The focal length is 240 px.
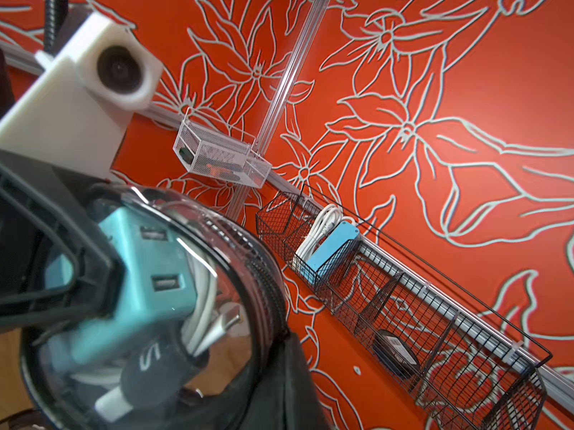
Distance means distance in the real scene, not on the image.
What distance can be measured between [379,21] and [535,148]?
1.515 ft

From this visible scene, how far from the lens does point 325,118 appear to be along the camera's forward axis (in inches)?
28.27

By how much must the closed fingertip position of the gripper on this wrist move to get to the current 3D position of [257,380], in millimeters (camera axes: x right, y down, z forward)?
(-9, -1, -21)

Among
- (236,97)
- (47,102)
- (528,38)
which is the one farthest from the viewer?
(236,97)

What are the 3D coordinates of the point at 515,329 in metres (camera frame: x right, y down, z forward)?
(0.394, 0.185, 0.423)

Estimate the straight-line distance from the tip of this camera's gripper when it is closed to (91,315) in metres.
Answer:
0.071

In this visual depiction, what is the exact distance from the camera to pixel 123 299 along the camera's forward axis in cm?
8.4

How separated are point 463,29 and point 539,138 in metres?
0.260

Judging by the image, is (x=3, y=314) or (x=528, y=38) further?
(x=528, y=38)

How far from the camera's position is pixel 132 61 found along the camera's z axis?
0.125 meters

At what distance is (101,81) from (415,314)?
1.978ft

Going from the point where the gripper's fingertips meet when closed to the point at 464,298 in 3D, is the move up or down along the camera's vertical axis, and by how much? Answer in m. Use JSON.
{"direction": "down", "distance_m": 0.102}

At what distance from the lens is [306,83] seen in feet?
2.547

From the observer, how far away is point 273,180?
0.810 m

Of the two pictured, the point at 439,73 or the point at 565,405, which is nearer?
the point at 565,405

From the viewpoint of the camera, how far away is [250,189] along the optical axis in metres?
0.925

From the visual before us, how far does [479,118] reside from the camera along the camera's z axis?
47.1cm

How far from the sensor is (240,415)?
0.085m

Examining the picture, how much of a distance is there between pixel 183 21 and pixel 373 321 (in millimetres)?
792

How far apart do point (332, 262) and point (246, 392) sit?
456 mm

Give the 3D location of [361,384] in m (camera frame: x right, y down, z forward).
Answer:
(0.180, 0.382, 0.592)

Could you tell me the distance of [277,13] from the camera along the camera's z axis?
69.6 cm

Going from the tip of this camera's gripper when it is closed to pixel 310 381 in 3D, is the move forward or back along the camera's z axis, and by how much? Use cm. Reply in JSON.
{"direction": "back", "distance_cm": 2.5}

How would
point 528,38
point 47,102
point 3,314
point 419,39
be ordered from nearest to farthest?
point 3,314
point 47,102
point 528,38
point 419,39

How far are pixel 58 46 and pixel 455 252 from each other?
598mm

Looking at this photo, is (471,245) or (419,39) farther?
(419,39)

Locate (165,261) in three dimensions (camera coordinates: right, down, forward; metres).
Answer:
(-0.048, 0.017, 0.094)
